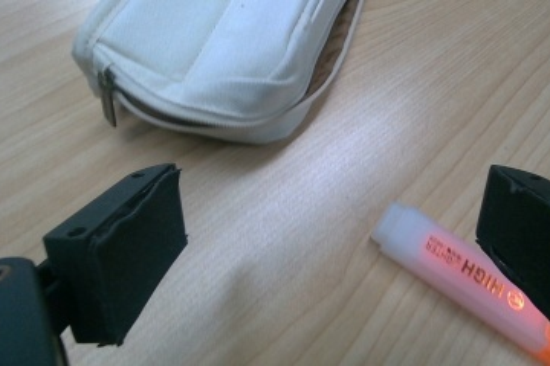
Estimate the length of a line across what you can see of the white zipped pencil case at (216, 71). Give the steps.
True span ~ 12.5 cm
Endpoints: (81, 71), (338, 71)
Span in pixels = 338 - 81 = 257 px
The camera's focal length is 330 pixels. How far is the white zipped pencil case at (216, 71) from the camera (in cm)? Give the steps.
Distance = focal length * true span / span in pixels = 330 * 12.5 / 257 = 16.1 cm
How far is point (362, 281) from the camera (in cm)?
15.0
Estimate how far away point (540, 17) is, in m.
0.231
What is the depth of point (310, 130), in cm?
18.0
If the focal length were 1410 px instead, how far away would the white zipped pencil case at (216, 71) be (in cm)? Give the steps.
Distance = focal length * true span / span in pixels = 1410 * 12.5 / 257 = 68.6 cm
